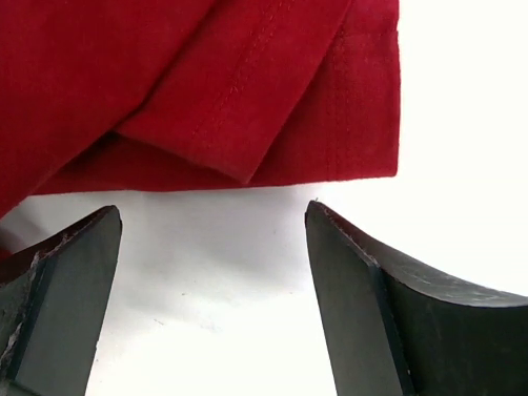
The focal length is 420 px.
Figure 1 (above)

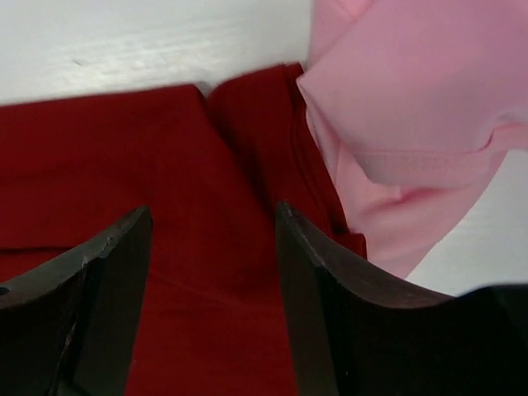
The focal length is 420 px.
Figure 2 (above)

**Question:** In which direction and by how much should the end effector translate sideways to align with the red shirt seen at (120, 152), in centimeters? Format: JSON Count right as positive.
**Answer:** {"right_cm": -5}

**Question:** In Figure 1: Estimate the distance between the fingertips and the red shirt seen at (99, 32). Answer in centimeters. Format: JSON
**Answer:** {"estimate_cm": 7}

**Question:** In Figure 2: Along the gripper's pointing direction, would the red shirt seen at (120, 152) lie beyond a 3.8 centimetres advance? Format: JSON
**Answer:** {"estimate": true}

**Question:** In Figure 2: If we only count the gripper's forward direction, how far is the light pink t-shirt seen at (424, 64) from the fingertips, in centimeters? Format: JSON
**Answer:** {"estimate_cm": 7}

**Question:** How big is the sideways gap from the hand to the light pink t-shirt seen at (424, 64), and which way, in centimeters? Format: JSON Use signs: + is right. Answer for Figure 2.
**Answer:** {"right_cm": 9}

